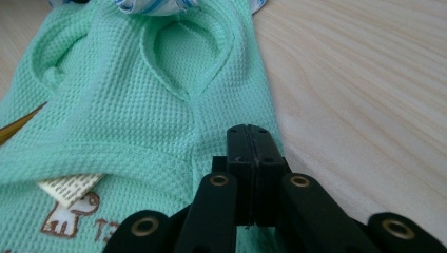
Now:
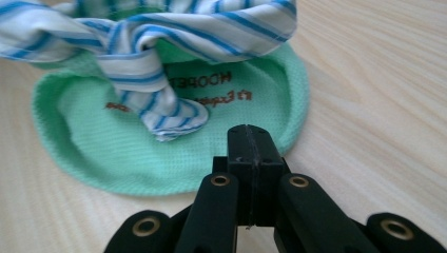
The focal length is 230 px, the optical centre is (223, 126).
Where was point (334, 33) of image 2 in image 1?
[279, 31]
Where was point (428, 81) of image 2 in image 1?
[378, 89]
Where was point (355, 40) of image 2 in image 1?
[302, 40]
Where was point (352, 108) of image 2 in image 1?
[291, 124]
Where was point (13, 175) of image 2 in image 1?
out of view
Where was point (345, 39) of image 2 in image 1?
[290, 38]
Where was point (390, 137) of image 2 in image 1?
[331, 160]
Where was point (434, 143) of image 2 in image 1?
[379, 166]
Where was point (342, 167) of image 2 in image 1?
hidden
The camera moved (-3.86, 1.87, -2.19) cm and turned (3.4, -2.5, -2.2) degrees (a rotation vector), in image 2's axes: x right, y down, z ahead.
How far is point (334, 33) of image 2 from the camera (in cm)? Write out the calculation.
Same point in image 1: (279, 31)
Lens distortion: small
Corrected for the turn = (279, 31) rotated by (-3.4, 2.5, 2.2) degrees = (292, 48)
Parallax in x = 292 - 334 = -42 px
Pixels from centre = 292 - 223 = 69 px
Depth = (focal length * move right - pixels from centre * move ahead) / parallax = (230 * (-3.86) - 69 * (-2.19)) / (-42) = (-887.8 - (-151.11)) / (-42) = -736.69 / (-42) = 17.5 cm
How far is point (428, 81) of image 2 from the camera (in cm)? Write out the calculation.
Same point in image 1: (378, 89)
Lens distortion: small
Corrected for the turn = (378, 89) rotated by (-3.4, 2.5, 2.2) degrees = (393, 108)
Parallax in x = 393 - 428 = -35 px
Pixels from centre = 393 - 223 = 170 px
Depth = (focal length * move right - pixels from centre * move ahead) / parallax = (230 * (-3.86) - 170 * (-2.19)) / (-35) = (-887.8 - (-372.3)) / (-35) = -515.5 / (-35) = 14.7 cm
